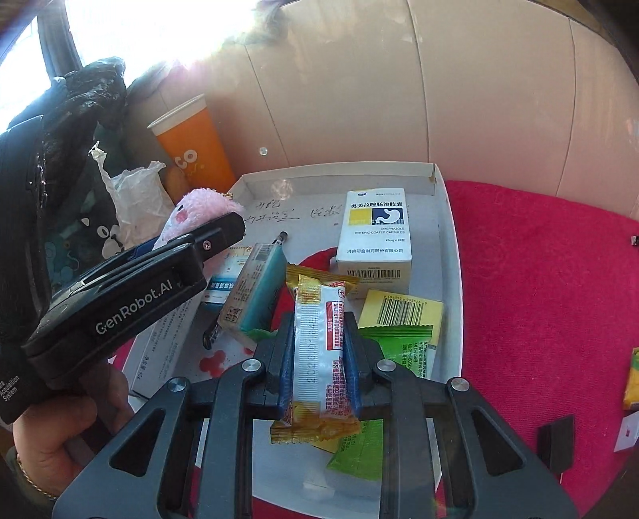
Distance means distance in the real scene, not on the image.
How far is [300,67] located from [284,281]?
9.61 inches

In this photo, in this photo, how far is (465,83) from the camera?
172 mm

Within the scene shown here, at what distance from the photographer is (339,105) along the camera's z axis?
0.25 metres

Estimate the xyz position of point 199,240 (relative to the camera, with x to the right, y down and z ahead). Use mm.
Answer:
(-59, -10, 115)

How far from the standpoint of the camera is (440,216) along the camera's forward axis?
214 mm

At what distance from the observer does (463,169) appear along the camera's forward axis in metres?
0.25

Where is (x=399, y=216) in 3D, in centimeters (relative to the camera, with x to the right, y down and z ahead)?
(6.2, -3.3, 17.5)

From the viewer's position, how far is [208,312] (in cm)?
21.2

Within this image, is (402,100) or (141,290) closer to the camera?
(141,290)

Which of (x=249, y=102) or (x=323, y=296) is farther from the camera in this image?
(x=249, y=102)

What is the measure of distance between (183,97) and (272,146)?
0.18 m

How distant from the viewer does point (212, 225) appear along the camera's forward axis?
130 millimetres

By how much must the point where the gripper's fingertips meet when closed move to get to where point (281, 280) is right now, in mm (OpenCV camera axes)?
(-27, -23, 51)

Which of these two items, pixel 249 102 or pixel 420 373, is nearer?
pixel 420 373

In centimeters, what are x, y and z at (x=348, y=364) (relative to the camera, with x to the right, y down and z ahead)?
(1.2, 3.7, 8.2)

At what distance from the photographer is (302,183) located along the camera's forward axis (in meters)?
0.30

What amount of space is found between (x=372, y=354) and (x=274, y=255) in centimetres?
11.8

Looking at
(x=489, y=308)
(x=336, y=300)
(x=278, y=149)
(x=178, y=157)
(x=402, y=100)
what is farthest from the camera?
(x=278, y=149)

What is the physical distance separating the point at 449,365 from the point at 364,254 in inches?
3.57

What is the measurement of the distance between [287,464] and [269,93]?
0.38m

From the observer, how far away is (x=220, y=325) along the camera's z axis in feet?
0.51

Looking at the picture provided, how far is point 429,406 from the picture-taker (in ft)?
0.20

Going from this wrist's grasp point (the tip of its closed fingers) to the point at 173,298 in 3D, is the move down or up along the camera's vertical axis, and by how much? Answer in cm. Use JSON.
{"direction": "up", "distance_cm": 2.3}

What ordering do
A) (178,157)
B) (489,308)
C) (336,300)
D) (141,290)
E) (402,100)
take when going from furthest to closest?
(178,157), (402,100), (489,308), (336,300), (141,290)

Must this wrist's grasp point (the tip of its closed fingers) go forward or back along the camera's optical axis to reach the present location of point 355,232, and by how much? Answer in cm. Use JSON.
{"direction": "forward", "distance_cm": 4.6}

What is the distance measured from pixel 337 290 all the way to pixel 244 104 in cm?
30.5

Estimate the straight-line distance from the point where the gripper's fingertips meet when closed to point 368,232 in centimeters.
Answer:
8.1
